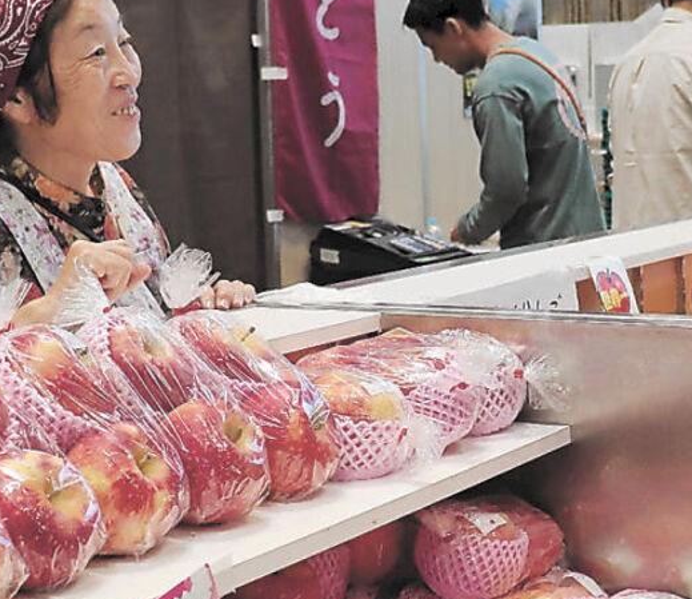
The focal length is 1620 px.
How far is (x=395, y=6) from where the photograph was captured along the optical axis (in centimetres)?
696

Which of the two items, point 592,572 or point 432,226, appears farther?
point 432,226

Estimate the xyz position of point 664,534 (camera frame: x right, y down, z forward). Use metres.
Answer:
(0.41, 0.30, 2.06)

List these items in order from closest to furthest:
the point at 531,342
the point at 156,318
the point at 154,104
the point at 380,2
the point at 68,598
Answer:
the point at 68,598
the point at 156,318
the point at 531,342
the point at 154,104
the point at 380,2

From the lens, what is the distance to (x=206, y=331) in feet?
5.78

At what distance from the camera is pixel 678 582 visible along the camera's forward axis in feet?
6.79

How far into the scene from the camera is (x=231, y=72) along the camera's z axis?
6031 millimetres

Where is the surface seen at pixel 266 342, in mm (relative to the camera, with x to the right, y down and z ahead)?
(-96, 52, 1958)

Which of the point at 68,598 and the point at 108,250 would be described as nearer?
the point at 68,598

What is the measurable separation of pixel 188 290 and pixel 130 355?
0.40 m

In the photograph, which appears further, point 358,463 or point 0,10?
point 0,10

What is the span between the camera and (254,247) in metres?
6.28

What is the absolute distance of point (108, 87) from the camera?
242 centimetres

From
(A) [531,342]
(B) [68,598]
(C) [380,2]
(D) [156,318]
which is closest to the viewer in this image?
(B) [68,598]

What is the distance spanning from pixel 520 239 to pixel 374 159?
1960mm

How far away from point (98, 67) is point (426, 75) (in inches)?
194

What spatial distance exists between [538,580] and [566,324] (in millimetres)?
330

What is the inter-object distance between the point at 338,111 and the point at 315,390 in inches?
192

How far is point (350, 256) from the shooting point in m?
6.24

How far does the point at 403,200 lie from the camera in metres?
7.15

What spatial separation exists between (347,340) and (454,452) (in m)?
0.35

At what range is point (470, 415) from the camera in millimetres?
1967

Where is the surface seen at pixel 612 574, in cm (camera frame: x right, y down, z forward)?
(35, 36, 212)
